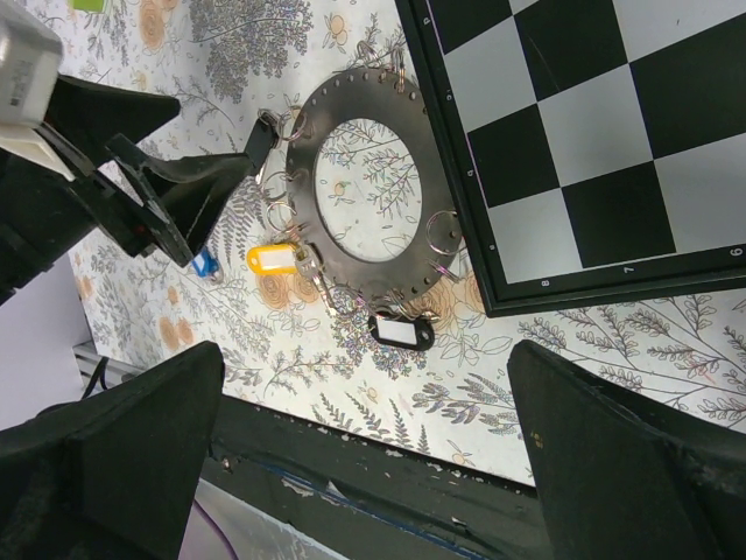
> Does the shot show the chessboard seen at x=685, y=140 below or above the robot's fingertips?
above
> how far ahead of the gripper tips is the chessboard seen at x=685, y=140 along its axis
roughly 6.8 cm
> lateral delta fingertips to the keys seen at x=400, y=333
2.0 cm to the right
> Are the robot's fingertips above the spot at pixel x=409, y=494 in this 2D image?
yes
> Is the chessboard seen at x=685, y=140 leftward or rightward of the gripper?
right
